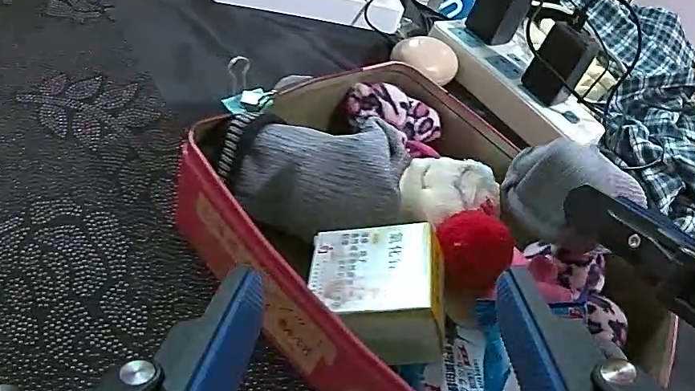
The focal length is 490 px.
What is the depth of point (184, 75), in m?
0.331
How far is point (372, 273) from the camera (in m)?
0.190
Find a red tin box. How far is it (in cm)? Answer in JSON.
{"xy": [244, 237], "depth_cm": 19.1}
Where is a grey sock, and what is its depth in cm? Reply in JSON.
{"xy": [557, 185], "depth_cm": 20.3}
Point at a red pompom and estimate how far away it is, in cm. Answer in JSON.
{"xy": [474, 249], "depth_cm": 22.8}
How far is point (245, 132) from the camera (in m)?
0.219
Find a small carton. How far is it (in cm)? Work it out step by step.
Pixel: (380, 277)
Edge pixels: (320, 300), (442, 292)
Size in pixels = √((442 - 320)² + (300 - 292)²) = 122 px
Real size ≈ 4.7 cm
Depth = focal length · real size / size in pixels = 490 · 4.7 / 122 = 18.9 cm
